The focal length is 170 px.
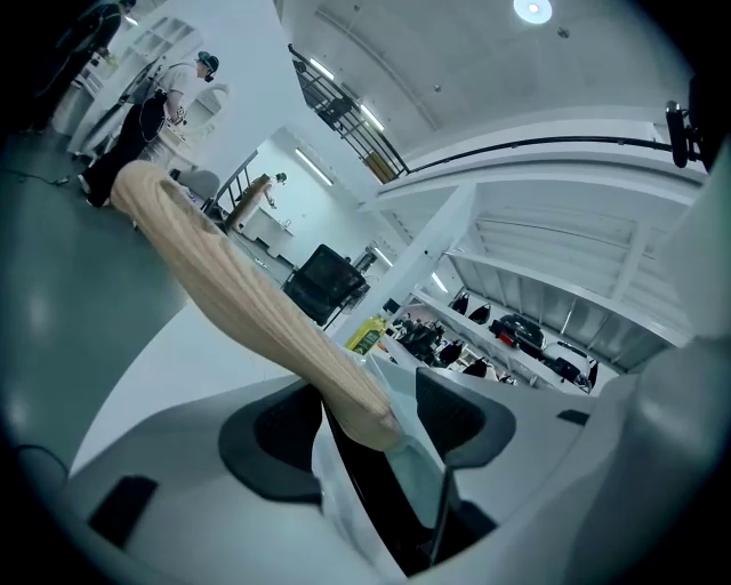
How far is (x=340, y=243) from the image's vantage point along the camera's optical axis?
445.1cm

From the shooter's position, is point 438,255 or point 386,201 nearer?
point 438,255

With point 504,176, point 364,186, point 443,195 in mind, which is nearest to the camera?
point 504,176

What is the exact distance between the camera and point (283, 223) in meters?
3.750

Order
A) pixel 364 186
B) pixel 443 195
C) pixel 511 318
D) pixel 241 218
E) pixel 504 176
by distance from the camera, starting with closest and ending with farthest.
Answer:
pixel 511 318 < pixel 504 176 < pixel 443 195 < pixel 241 218 < pixel 364 186

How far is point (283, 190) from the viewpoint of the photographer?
3512mm

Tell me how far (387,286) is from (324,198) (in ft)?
12.009

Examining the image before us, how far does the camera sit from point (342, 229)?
14.275 ft

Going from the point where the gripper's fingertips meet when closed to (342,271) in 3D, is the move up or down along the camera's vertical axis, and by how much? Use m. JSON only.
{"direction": "up", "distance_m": 0.208}

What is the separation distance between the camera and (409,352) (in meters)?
1.394

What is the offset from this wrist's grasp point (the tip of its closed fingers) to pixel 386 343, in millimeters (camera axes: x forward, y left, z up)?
(1104, -128, -332)

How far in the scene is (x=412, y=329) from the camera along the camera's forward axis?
1608mm

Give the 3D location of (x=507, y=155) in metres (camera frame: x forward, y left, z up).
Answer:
(1.078, -1.285, 1.237)

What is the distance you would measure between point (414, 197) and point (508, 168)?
1345 millimetres

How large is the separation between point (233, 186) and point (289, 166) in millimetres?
1416

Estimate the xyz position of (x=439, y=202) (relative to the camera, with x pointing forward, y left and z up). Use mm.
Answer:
(2015, -927, 1139)

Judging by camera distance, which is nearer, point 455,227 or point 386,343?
point 386,343

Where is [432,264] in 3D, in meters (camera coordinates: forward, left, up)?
(1.386, -0.539, 0.215)

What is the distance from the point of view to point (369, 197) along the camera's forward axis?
11.630 ft

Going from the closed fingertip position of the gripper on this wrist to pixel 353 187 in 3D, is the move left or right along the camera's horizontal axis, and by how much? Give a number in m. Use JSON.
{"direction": "left", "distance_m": 0.319}

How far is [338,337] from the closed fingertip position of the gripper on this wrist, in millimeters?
1391

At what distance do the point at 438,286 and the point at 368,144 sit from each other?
3.734 metres

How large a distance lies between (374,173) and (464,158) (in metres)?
2.359

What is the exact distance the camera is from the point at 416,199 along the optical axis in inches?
90.77

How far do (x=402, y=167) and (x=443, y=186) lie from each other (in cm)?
262.9

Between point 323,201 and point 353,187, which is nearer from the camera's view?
point 353,187

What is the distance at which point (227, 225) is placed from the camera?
2.556m
